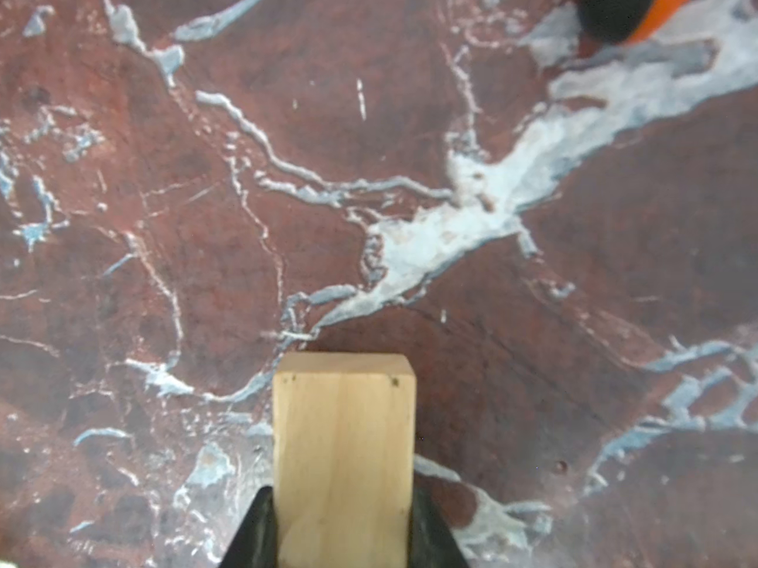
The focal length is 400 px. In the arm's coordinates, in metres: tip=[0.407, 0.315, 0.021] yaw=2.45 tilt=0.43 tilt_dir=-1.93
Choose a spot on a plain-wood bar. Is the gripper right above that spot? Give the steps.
Plain-wood bar: at (342, 422)
Going straight down, the gripper lands at: (341, 504)
Gap right in the picture ≈ 0.002 m
Gap up in the picture ≈ 0.025 m
Picture right, in the arm's axes = (cos(yaw), sin(yaw)) = (cos(2.45), sin(2.45)) = (-0.770, 0.638)
Picture up, in the arm's axes = (-sin(yaw), cos(yaw)) = (-0.638, -0.770)
Move = gap right × picture right + gap up × picture up = 0.002 × (-0.770, 0.638) + 0.025 × (-0.638, -0.770) = (-0.017, -0.018) m
New position = tip + move = (0.407, 0.315) + (-0.017, -0.018) = (0.390, 0.297) m
Distance to move = √((-0.017)² + (-0.018)²) = 0.025 m
Lined up (within 0.02 m)? 0.025 ≥ 0.02, so no
